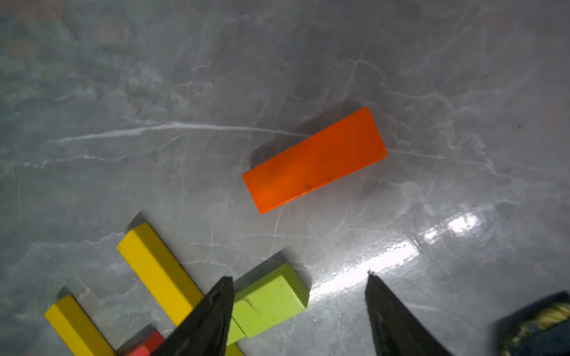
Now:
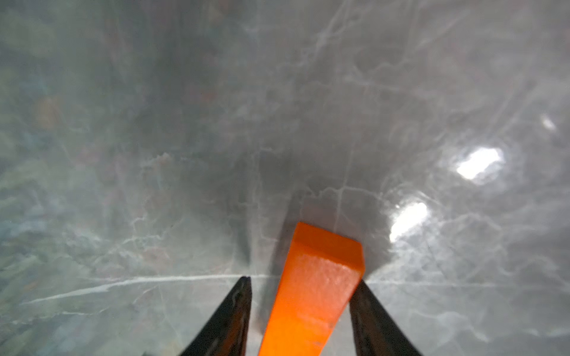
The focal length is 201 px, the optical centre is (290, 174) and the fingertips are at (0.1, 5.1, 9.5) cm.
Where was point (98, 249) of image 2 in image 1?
[153, 90]
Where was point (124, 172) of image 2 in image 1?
[209, 24]
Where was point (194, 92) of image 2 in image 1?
out of view
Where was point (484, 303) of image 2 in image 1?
[434, 174]
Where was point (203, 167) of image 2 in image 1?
[269, 30]
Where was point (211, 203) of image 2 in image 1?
[263, 59]
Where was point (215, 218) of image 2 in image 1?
[261, 73]
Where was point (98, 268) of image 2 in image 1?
[144, 109]
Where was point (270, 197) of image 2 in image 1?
[307, 60]
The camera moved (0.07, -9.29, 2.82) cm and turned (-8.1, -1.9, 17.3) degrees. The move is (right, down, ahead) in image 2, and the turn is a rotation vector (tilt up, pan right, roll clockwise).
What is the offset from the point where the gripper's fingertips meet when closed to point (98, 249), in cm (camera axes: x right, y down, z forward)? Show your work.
Same point in image 1: (153, 90)
Lens distortion: small
With the camera's turn undone = (153, 90) rotated by (8.1, 1.9, -17.3) degrees = (132, 104)
Parallax in y = 104 - 249 = -145 px
Pixels from centre = 104 - 174 = -70 px
Depth = (focal length * move down - pixels from centre * move ahead) / parallax = (201 * (-9.29) - (-70) * 2.82) / (-145) = (-1867.29 - (-197.4)) / (-145) = -1669.89 / (-145) = 11.5 cm
Right of the camera: about -11.1 cm
Down from the camera: about 4.0 cm
From the fingertips = (right, down, depth) - fingertips = (-11.1, 4.0, 11.5) - (0.1, 5.1, 9.5) = (-11.2, -1.1, 2.0) cm
Between the fingers? no
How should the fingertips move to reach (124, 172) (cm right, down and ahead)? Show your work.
Same point in image 1: (209, 24)
Lens distortion: small, but non-square pixels can throw off triangulation
Estimated depth: about 9.8 cm
Right of the camera = (x - centre x) * depth / focal length = (124 - 290) * 9.8 / 201 = -8.1 cm
Down from the camera = (y - centre y) * depth / focal length = (172 - 174) * 9.8 / 201 = -0.1 cm
From the fingertips = (right, down, depth) - fingertips = (-8.1, -0.1, 9.8) - (0.1, 5.1, 9.5) = (-8.2, -5.2, 0.3) cm
Between the fingers? no
